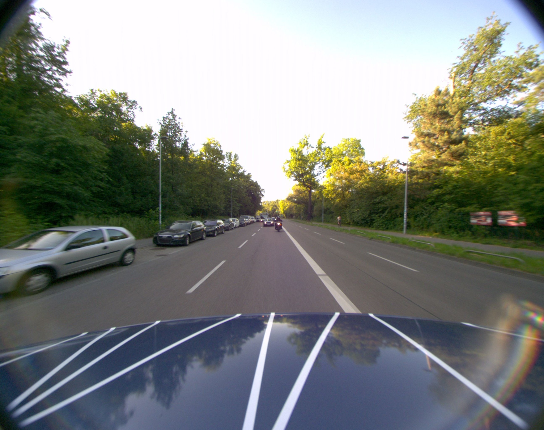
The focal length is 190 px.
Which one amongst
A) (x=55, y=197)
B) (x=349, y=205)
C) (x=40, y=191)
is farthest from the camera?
(x=349, y=205)

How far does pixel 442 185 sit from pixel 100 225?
1025 inches

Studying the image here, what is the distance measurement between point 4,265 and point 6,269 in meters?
0.15

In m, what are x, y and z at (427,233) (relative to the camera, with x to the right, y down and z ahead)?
(12.93, 1.38, 15.96)

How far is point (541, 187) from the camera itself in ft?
28.5

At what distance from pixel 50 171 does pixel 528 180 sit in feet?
79.8

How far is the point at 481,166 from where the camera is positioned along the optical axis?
1972 cm

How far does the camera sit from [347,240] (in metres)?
14.6

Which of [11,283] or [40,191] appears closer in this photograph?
[11,283]

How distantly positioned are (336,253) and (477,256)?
5252 mm

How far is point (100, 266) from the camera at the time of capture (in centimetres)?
575

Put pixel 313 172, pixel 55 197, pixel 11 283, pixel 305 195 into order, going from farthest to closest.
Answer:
pixel 305 195 → pixel 313 172 → pixel 55 197 → pixel 11 283

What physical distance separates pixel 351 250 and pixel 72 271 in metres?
10.6

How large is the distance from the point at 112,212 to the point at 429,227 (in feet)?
81.1

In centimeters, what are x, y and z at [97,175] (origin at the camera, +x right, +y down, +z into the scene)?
(-1095, -260, 1191)

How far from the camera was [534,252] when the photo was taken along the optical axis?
8768mm

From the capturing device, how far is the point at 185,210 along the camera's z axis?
2687cm

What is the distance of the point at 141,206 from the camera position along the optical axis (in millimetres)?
15119

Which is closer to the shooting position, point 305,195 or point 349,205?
point 349,205

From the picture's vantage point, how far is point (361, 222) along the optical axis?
25.8 m

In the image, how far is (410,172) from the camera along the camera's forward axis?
16724 millimetres

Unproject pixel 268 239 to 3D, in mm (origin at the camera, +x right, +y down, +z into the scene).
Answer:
(-321, 1630, 13911)
